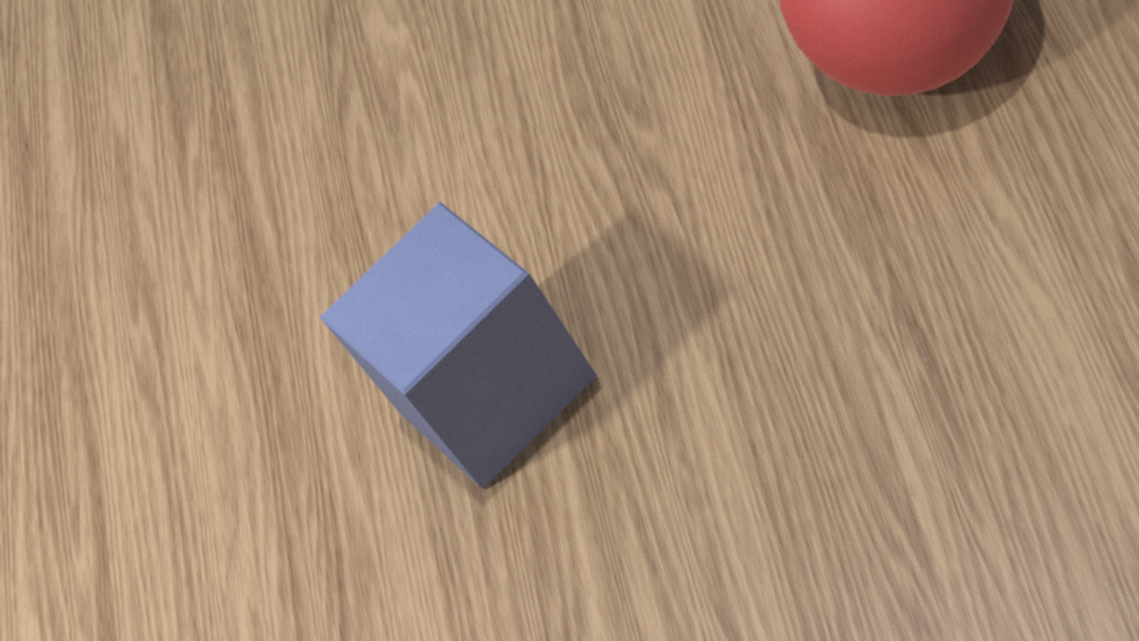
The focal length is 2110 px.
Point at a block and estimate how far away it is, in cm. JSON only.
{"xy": [460, 343], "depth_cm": 69.4}
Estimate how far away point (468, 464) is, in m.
0.731
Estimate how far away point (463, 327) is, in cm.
69.4
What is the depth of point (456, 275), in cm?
70.6
